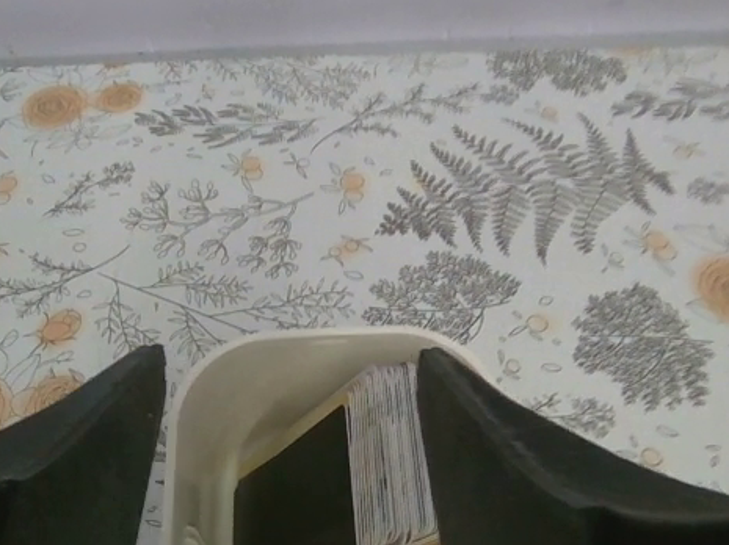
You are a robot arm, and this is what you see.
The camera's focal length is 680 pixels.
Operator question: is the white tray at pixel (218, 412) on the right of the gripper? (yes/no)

no

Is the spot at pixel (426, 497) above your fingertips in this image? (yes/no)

No.

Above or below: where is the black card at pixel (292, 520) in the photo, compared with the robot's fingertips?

The black card at pixel (292, 520) appears below the robot's fingertips in the photo.

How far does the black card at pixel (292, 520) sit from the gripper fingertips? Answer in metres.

Something like 0.091m.

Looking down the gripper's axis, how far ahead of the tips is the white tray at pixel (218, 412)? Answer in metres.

0.036m along the approach axis.

